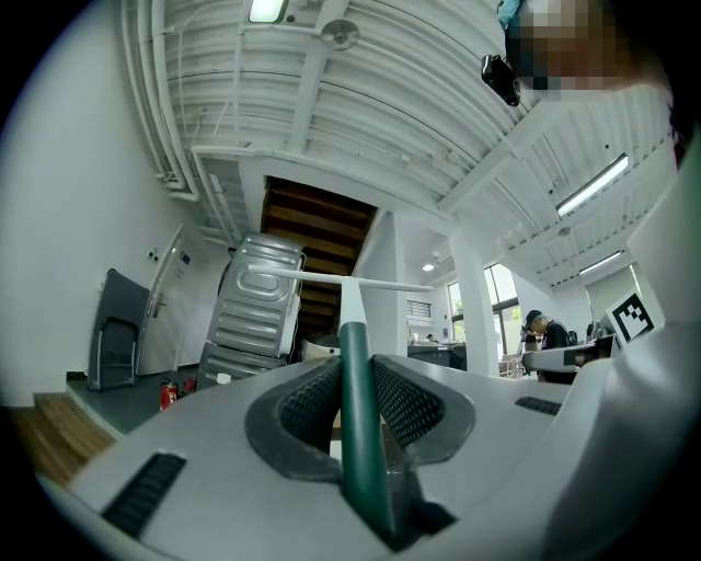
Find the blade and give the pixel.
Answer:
(367,284)

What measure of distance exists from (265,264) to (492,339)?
2.069m

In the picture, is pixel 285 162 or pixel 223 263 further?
pixel 223 263

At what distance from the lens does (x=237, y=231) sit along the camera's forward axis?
2.113 m

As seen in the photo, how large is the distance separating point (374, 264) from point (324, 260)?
0.692 metres

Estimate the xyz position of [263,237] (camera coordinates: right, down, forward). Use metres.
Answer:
(-0.673, -0.311, 1.135)

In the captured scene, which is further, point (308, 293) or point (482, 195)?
point (308, 293)

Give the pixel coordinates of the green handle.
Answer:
(356,416)

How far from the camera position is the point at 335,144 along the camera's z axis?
127.5 cm

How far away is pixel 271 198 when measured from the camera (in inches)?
63.93

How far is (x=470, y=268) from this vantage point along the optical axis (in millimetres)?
1564

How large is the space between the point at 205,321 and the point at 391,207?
10.648ft

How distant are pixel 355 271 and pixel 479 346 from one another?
1.845 m

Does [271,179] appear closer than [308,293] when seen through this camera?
Yes

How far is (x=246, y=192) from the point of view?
1.481 meters

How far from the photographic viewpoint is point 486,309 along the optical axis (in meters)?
1.361

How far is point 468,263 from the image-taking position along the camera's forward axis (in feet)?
5.254

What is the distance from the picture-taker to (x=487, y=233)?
83.33 inches

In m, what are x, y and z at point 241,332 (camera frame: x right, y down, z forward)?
(-0.689, 0.335, 0.882)
